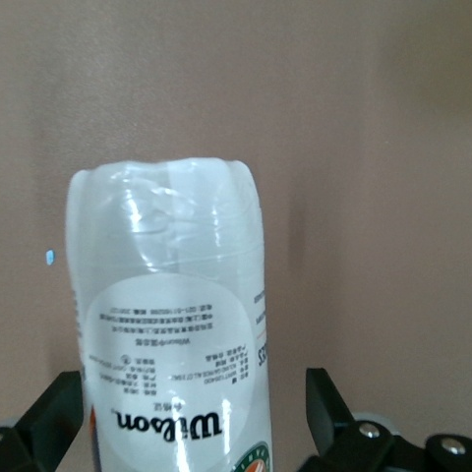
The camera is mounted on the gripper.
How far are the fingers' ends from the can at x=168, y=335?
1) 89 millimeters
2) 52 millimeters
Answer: 2
